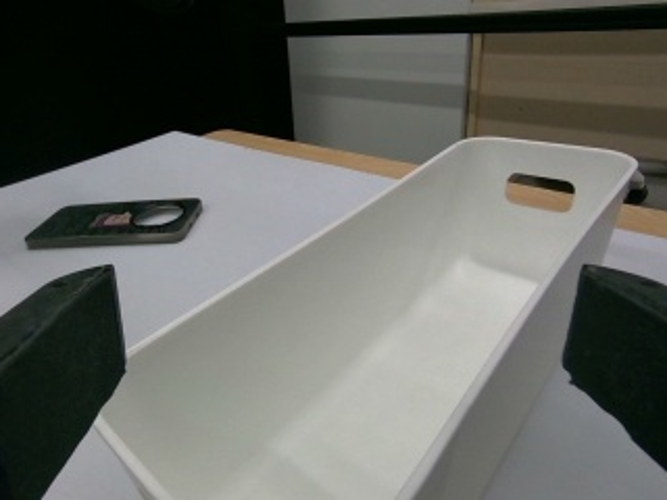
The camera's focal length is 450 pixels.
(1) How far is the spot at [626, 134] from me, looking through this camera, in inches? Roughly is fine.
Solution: 50
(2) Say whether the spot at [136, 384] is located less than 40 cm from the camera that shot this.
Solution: yes
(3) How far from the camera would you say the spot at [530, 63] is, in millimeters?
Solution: 1348
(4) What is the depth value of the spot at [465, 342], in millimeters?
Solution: 272
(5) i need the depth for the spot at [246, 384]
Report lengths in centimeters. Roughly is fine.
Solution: 19
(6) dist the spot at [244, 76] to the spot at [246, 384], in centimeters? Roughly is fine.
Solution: 148
